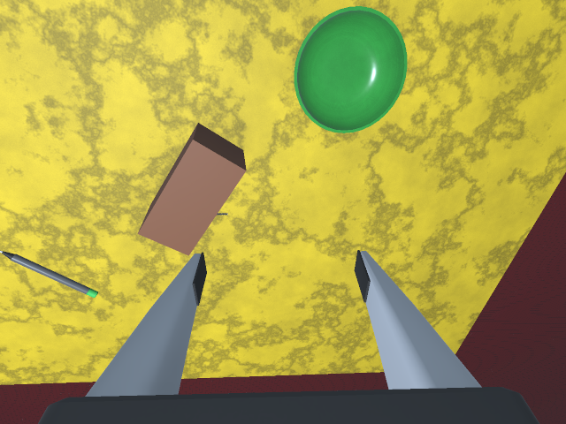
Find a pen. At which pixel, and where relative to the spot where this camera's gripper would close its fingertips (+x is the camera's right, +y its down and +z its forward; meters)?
(50, 274), offset (-0.280, 0.055, 0.261)

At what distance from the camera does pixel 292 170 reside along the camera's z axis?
383 mm

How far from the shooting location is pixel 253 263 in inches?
17.34

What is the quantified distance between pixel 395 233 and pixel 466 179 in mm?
114

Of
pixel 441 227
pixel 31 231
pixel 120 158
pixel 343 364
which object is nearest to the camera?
pixel 120 158

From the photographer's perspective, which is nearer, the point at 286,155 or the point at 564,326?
the point at 286,155

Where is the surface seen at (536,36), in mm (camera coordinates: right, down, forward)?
(274, -190, 350)

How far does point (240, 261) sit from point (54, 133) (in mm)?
250

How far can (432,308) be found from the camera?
0.542 metres

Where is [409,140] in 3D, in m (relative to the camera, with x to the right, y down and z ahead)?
(0.150, -0.086, 0.387)

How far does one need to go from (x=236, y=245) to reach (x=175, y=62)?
0.727 ft

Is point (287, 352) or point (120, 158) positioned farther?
point (287, 352)

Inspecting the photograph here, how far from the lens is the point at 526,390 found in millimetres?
1997

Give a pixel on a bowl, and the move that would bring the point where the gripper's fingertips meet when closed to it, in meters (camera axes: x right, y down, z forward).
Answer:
(350, 69), offset (0.070, -0.167, 0.202)

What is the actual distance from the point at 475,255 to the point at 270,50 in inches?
16.58

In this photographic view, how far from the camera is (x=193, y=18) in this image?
0.970 feet

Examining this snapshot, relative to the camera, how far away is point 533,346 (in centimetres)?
177.0

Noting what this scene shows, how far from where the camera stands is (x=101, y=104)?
319 millimetres

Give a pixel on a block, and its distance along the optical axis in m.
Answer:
(194, 191), 0.310 m

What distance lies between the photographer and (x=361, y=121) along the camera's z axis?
1.124 ft
